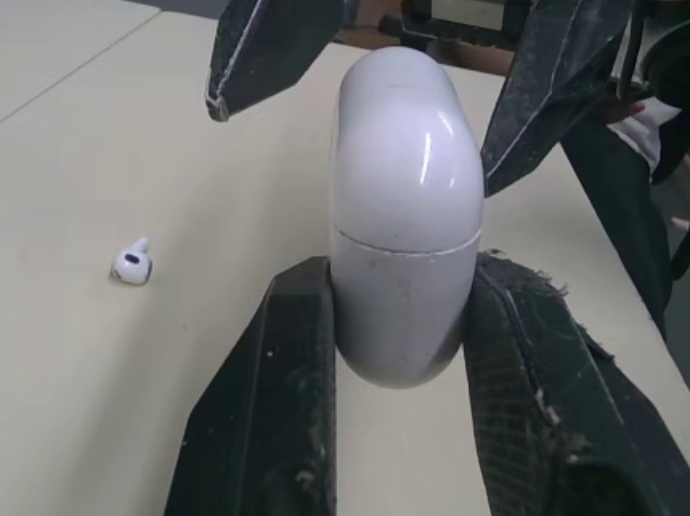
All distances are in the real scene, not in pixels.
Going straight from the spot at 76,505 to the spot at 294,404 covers 16 centimetres.
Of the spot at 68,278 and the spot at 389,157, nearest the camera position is the spot at 389,157.
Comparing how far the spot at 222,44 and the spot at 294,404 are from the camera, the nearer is the spot at 294,404.
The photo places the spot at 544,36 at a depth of 10 centimetres.
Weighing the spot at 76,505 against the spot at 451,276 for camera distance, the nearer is the spot at 451,276.
